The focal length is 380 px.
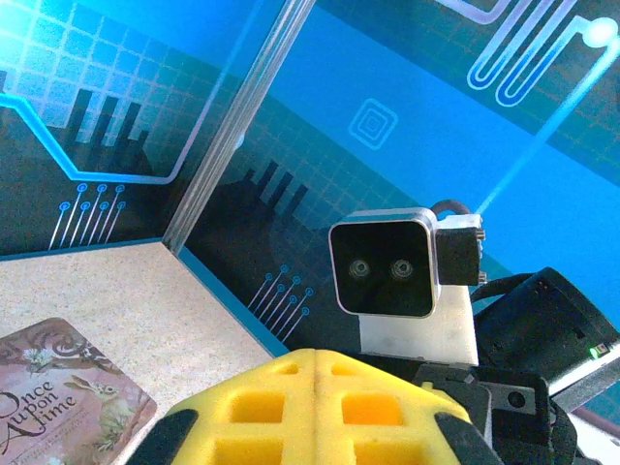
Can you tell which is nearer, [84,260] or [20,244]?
[20,244]

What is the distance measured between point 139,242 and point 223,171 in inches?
9.60

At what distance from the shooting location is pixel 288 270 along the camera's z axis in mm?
811

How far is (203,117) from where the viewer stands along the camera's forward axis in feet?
2.513

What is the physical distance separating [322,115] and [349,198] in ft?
0.566

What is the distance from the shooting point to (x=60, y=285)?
0.610 m

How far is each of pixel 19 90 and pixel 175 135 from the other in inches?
10.96

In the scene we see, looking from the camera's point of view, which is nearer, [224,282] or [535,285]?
[535,285]

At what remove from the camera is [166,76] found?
63.9 cm

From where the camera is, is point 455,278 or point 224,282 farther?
point 224,282

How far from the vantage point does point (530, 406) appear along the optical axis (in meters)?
0.139

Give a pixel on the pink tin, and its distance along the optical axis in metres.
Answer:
(68, 397), 0.392 metres

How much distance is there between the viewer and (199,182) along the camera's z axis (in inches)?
33.87

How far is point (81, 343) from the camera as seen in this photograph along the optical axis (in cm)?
45.1

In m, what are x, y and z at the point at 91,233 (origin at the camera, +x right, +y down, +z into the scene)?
(-0.428, 0.004, 0.733)

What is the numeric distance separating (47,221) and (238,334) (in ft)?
1.306

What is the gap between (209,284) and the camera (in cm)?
86.9

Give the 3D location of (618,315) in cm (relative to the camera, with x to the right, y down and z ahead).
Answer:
(46.8, 12.6, 56.6)
